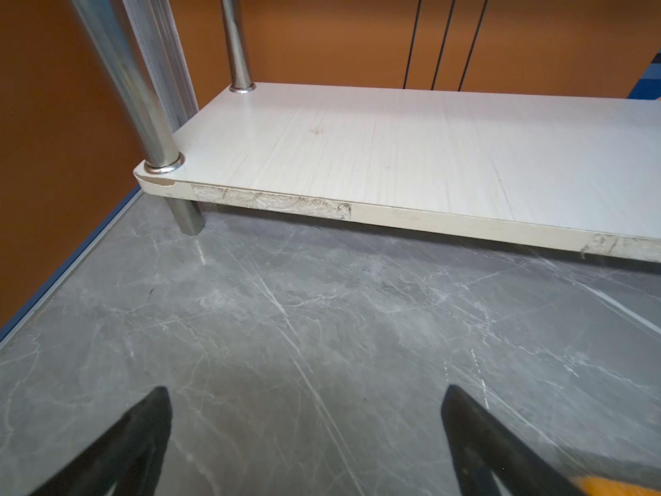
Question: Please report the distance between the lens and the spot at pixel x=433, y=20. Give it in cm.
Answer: That's 34.5 cm.

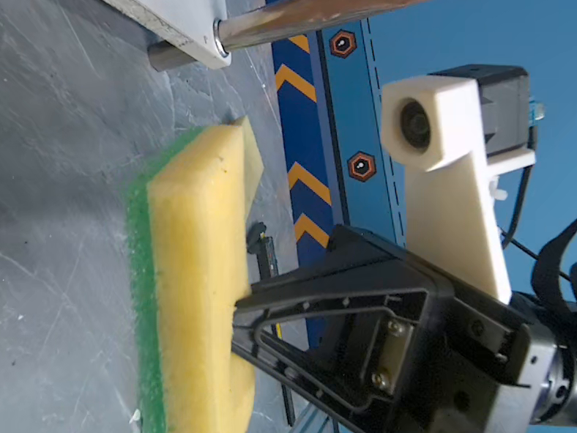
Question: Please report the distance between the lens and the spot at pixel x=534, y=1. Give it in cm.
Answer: That's 77.3 cm.

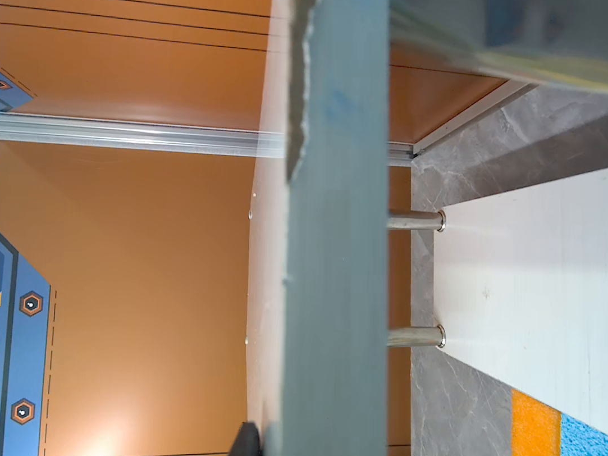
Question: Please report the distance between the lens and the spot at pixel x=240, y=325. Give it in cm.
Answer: That's 83.1 cm.

